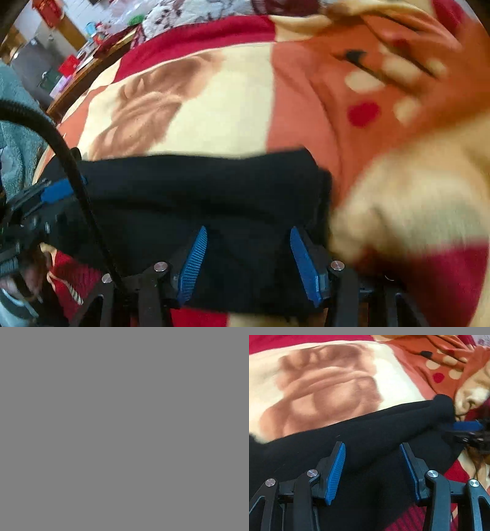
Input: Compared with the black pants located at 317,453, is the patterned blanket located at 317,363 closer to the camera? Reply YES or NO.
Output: NO
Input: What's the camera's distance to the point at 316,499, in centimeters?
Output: 7 centimetres
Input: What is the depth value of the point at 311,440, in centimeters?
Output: 13 centimetres
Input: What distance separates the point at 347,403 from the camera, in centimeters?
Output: 18 centimetres
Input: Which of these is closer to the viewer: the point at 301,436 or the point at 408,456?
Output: the point at 408,456
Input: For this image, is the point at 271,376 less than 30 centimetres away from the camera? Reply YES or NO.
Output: YES
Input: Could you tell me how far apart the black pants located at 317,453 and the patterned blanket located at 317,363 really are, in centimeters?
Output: 14 centimetres
